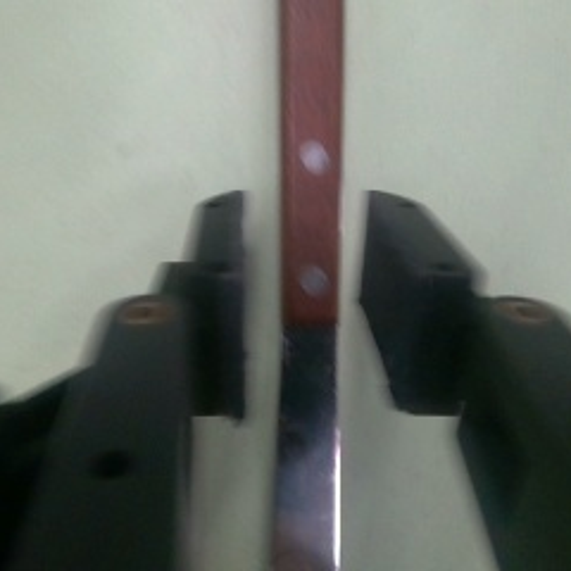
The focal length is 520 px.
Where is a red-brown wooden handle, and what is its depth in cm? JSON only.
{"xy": [310, 179], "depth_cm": 11.1}
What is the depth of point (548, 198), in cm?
13.1
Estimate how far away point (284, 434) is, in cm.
10.9
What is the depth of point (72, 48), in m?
0.121
